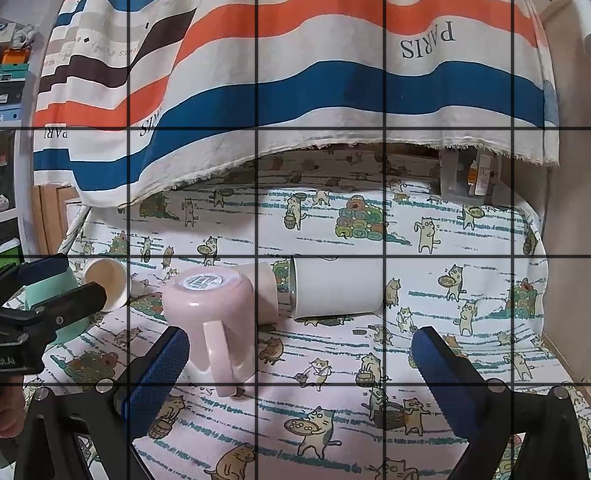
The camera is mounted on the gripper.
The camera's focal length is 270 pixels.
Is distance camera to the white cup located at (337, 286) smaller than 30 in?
Yes.
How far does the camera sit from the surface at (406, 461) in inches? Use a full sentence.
The surface at (406, 461) lies at roughly 5.1 in from the camera.
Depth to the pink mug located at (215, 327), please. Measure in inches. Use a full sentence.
The depth of the pink mug located at (215, 327) is 7.2 in.
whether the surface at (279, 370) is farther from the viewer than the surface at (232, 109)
No.
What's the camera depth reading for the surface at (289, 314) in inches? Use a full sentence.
Seen from the camera, the surface at (289, 314) lies at a depth of 13.3 in.
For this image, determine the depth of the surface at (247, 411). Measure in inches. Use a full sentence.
The photo places the surface at (247, 411) at a depth of 7.2 in.
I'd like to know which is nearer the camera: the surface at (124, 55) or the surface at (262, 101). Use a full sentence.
Between the surface at (262, 101) and the surface at (124, 55), the nearer to the camera turns out to be the surface at (262, 101).
